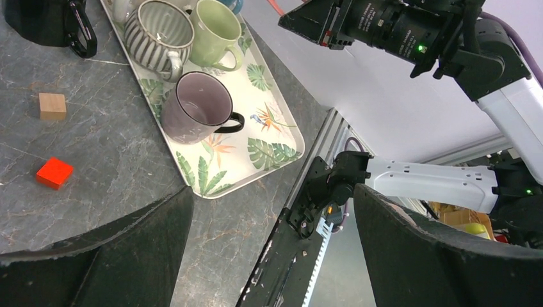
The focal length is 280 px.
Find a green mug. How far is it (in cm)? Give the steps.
Pixel: (206, 51)
Endpoints: (194, 35), (239, 35)
Apparent size = 239 - 194 = 45 px
True size ~ 8.3 cm
Depth = focal length * true size / apparent size = 280 * 8.3 / 45 = 51.6 cm
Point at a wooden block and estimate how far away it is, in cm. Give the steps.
Pixel: (51, 100)
Endpoints: (52, 93), (52, 119)
Apparent size = 119 - 93 = 26 px
True size ~ 3.2 cm
Depth = focal length * true size / apparent size = 280 * 3.2 / 26 = 34.5 cm
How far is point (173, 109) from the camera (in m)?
0.387
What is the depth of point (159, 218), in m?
0.104
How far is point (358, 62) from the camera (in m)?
0.690
